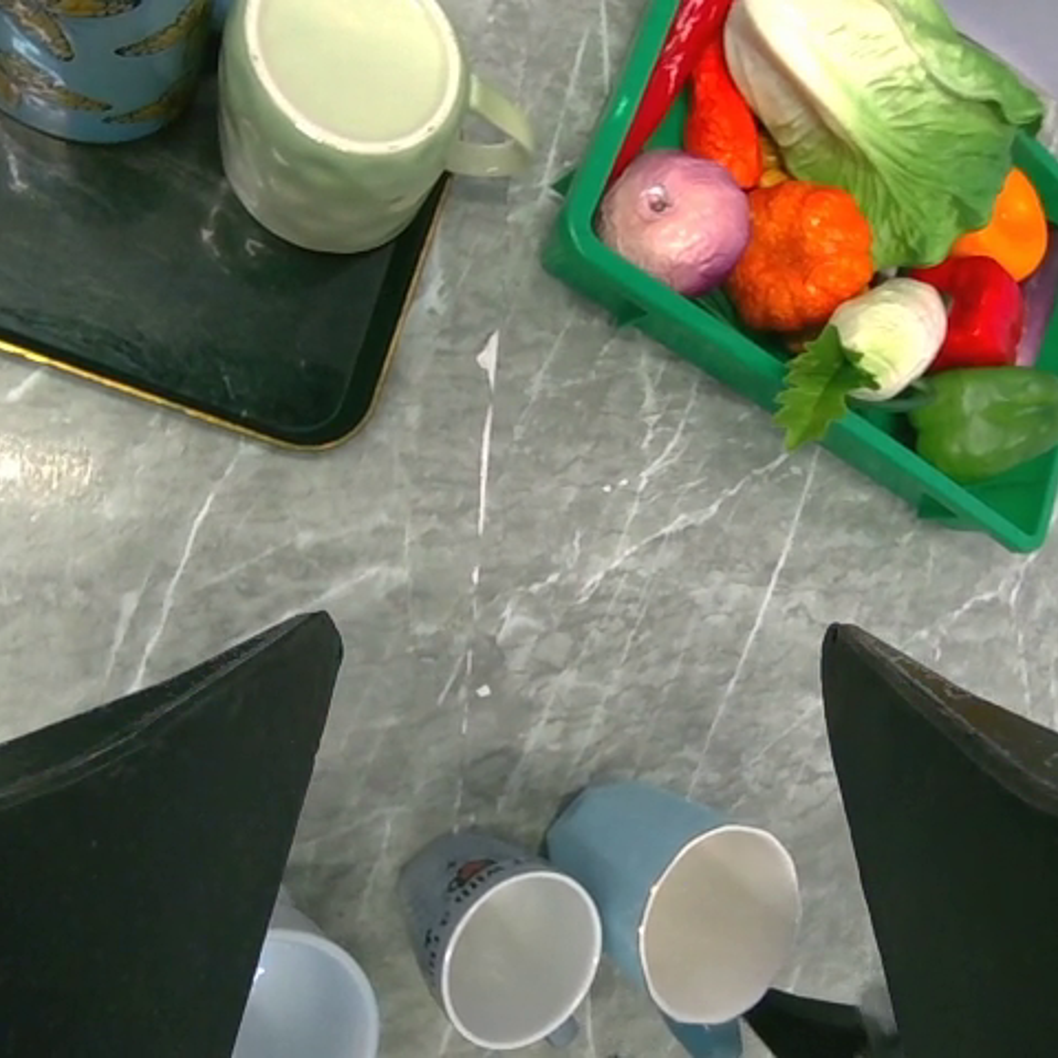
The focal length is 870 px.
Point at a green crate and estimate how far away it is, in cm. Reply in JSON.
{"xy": [1012, 505], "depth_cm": 55.5}
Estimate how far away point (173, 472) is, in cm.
35.1
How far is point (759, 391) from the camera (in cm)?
47.7
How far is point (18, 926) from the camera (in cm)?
7.1
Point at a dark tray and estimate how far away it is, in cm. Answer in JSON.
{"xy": [115, 265], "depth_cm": 33.6}
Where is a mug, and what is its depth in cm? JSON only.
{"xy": [351, 98], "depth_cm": 29.1}
